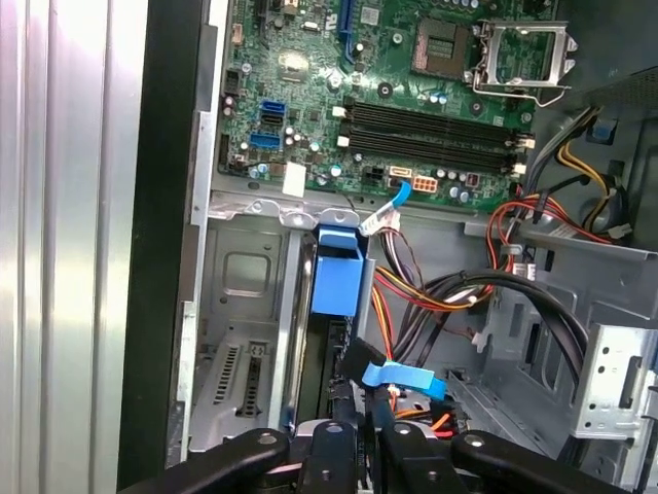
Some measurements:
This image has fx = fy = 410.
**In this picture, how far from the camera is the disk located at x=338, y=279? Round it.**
around 0.19 meters

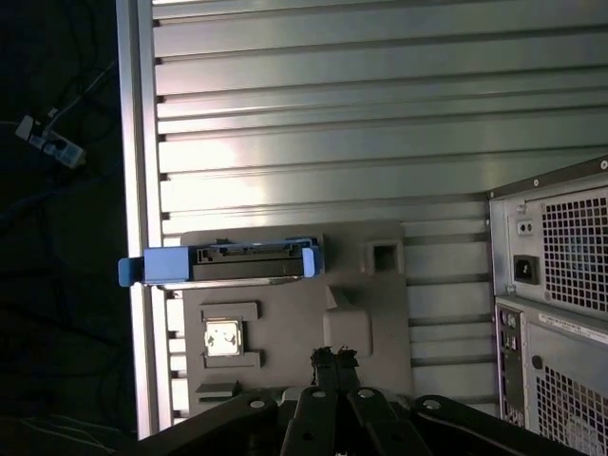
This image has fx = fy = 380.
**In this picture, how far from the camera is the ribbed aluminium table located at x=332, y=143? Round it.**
around 0.37 meters

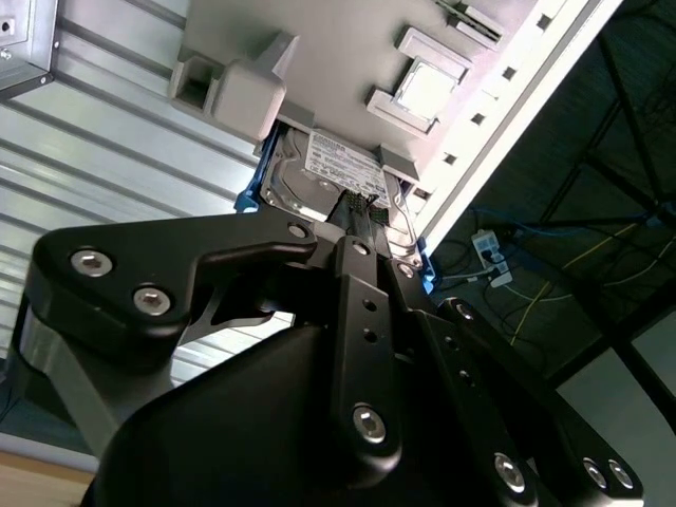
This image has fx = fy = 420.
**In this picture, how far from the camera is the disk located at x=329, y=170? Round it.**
around 0.27 meters

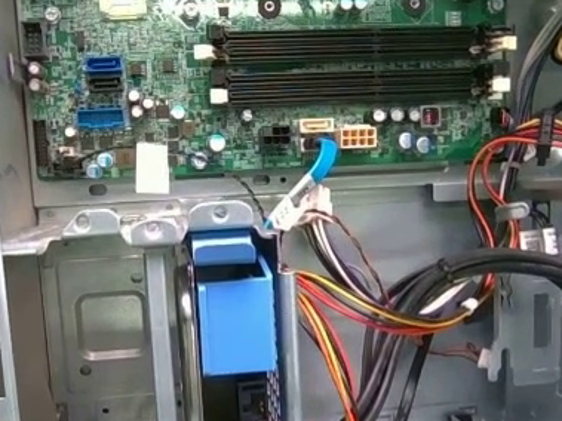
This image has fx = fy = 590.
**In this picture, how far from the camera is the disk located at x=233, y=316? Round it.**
around 0.16 meters

